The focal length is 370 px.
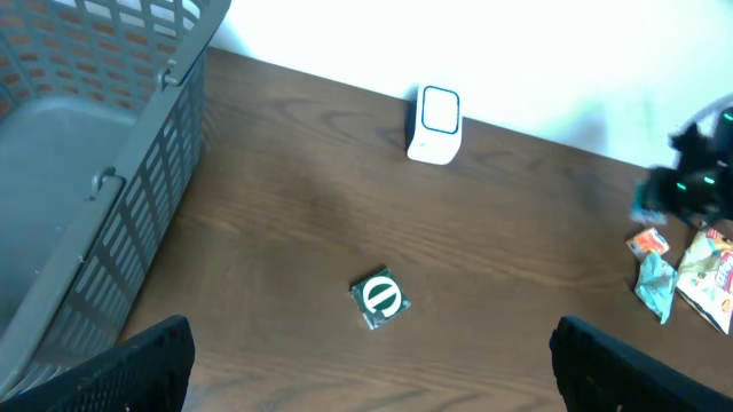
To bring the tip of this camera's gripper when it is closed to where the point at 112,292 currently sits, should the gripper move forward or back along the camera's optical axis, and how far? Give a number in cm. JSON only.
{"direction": "forward", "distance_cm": 24.8}

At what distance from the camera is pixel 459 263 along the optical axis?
2.007 ft

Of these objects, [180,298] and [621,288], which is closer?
[180,298]

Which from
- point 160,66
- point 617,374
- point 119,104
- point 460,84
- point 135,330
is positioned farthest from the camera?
point 460,84

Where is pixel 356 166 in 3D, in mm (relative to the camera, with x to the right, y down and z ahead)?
(-21, -70, 645)

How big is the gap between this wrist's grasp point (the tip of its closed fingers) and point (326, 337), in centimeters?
42.9

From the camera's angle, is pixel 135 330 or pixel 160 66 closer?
pixel 135 330

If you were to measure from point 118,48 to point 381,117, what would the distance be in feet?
1.40

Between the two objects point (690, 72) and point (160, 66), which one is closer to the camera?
point (160, 66)

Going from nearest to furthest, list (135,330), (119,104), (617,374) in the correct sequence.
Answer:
(617,374) → (135,330) → (119,104)

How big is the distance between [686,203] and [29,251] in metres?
0.85

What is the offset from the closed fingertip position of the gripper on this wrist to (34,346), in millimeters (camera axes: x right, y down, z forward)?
(-187, 45, 112)

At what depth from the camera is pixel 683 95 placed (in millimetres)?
706

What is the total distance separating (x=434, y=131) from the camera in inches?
25.46

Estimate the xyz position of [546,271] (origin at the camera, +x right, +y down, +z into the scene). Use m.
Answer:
(0.314, 0.115, 0.654)

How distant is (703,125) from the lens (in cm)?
55.7

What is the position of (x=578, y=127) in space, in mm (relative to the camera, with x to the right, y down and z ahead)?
(450, -170, 792)

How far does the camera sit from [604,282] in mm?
680

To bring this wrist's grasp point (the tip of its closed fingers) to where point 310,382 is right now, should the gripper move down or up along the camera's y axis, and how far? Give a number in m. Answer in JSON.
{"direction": "down", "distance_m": 0.188}

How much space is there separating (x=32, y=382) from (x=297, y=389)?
0.902 feet

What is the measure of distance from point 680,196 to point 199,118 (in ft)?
2.14

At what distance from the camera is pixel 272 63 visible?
27.69 inches

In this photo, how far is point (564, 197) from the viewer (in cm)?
75.8

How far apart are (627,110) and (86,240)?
2.934 feet

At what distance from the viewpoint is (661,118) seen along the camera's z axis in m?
0.76

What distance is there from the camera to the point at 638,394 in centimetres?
6.2

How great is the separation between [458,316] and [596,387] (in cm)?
51.9
